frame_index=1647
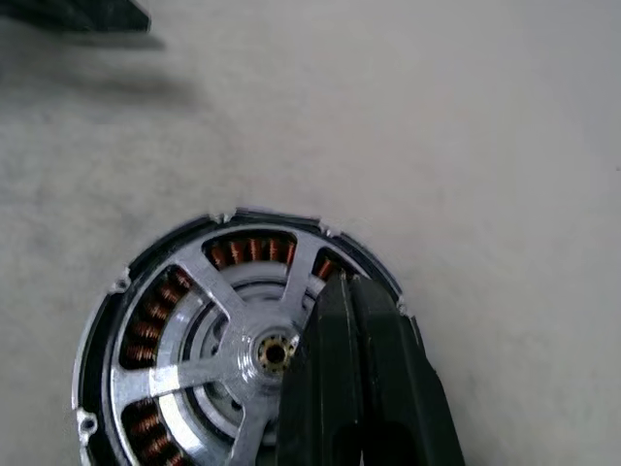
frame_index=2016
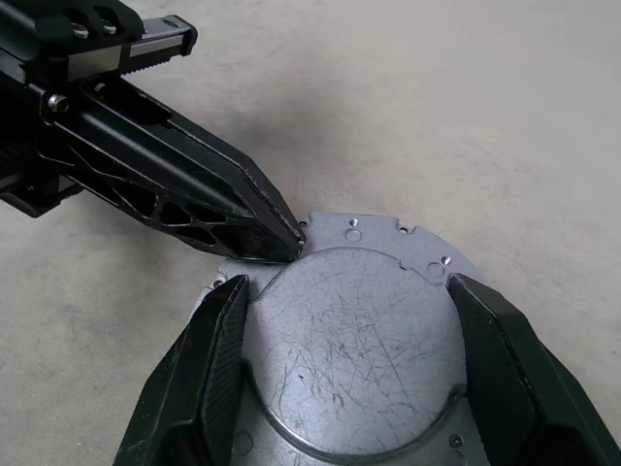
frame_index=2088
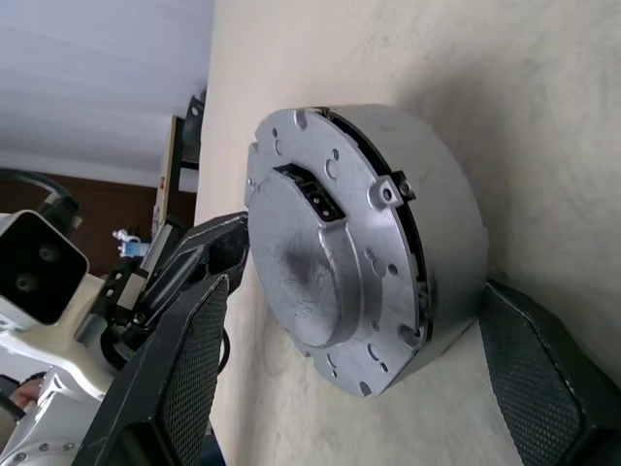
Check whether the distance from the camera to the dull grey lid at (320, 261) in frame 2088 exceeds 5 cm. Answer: Yep.
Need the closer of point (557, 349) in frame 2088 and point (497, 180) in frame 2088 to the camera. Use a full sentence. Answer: Comparing point (557, 349) in frame 2088 and point (497, 180) in frame 2088, the smaller distance from the camera belongs to point (557, 349) in frame 2088.
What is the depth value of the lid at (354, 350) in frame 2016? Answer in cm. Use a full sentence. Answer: Measured from the camera, the lid at (354, 350) in frame 2016 is 8.9 cm away.
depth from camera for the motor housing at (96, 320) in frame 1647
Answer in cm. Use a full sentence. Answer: In camera coordinates, the motor housing at (96, 320) in frame 1647 has a depth of 9.2 cm.
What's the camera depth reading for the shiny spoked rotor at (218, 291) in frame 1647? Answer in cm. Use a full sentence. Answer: Along the camera's viewing axis, the shiny spoked rotor at (218, 291) in frame 1647 is 9.8 cm out.
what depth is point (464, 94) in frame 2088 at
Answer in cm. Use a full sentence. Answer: The z-distance from the camera to point (464, 94) in frame 2088 is 11.2 cm.
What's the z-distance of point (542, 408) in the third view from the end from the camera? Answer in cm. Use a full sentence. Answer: Relative to the camera, point (542, 408) in the third view from the end sits at a depth of 13.5 cm.
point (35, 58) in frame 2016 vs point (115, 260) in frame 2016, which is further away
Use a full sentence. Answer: Of point (35, 58) in frame 2016 and point (115, 260) in frame 2016, the more remote from the camera is point (115, 260) in frame 2016.
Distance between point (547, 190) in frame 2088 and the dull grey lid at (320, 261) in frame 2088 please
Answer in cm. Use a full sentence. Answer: Going straight from point (547, 190) in frame 2088 to the dull grey lid at (320, 261) in frame 2088 covers 5.5 cm.
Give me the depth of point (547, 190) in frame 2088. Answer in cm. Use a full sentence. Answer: Point (547, 190) in frame 2088 has a depth from the camera of 8.9 cm.
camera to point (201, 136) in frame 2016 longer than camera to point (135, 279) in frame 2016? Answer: Nope.
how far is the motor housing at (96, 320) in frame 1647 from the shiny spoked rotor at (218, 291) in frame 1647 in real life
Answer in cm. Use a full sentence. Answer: The vector from the shiny spoked rotor at (218, 291) in frame 1647 to the motor housing at (96, 320) in frame 1647 has a length of 3.0 cm.
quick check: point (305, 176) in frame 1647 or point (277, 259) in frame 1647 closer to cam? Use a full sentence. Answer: Of point (305, 176) in frame 1647 and point (277, 259) in frame 1647, nearest the camera position is point (277, 259) in frame 1647.
